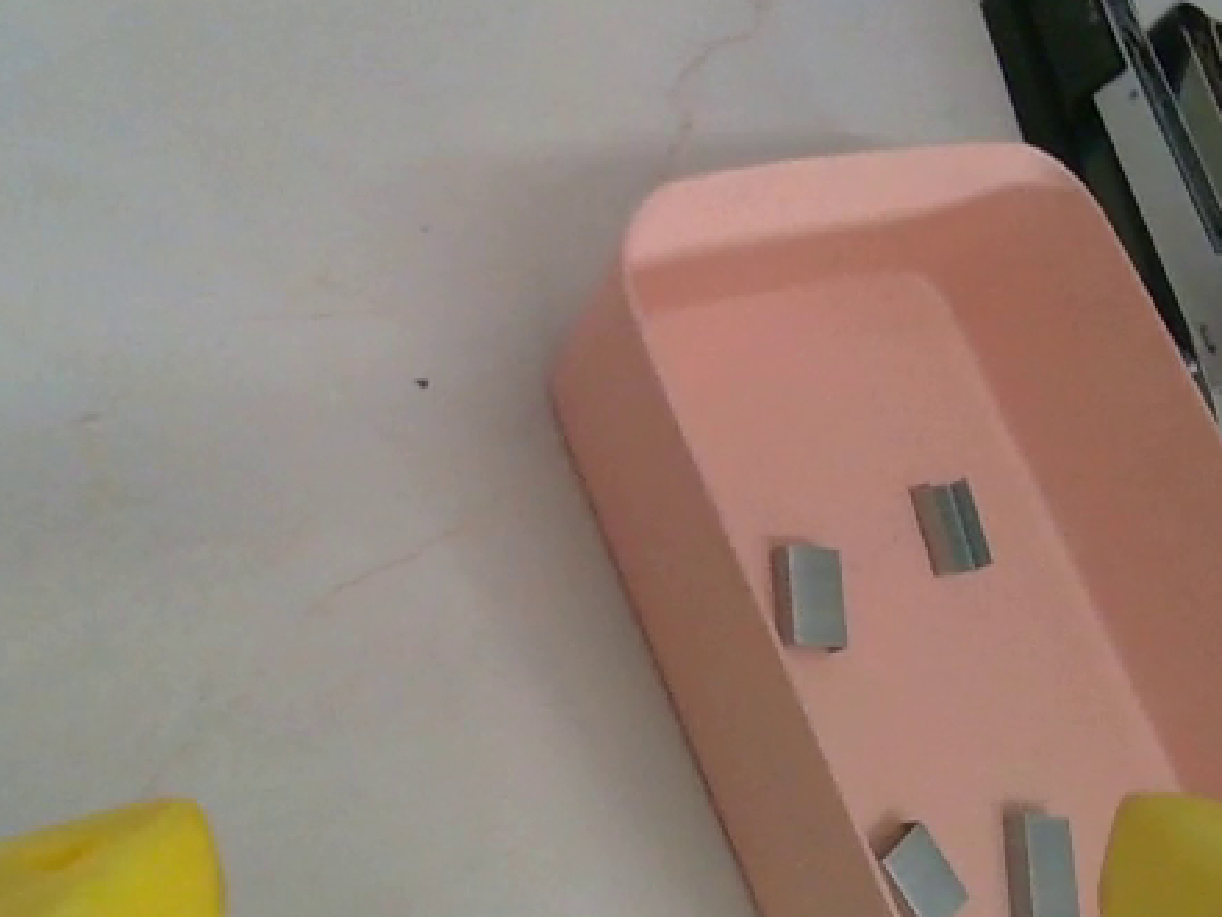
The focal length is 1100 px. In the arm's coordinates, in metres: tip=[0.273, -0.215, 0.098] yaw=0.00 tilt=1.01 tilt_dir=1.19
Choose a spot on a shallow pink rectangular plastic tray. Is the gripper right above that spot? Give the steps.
Shallow pink rectangular plastic tray: at (817, 337)
Spot straight below the gripper: (372, 903)
Error right in the image: about 0.086 m
Error up in the image: about 0.117 m
Image right, in the arm's axes = (cos(yaw), sin(yaw)) = (cos(0.00), sin(0.00)) = (1.000, 0.000)
Image up, in the arm's axes = (-sin(yaw), cos(yaw)) = (0.000, 1.000)
Move = error right * image right + error up * image up = 0.086 * (1.000, 0.000) + 0.117 * (0.000, 1.000) = (0.086, 0.117) m
Target = tip + move = (0.273, -0.215) + (0.086, 0.117) = (0.359, -0.098) m
Distance to move = sqrt(0.086^2 + 0.117^2) = 0.145 m
Lined up (within 0.02 m)? 0.145 >= 0.02, so no
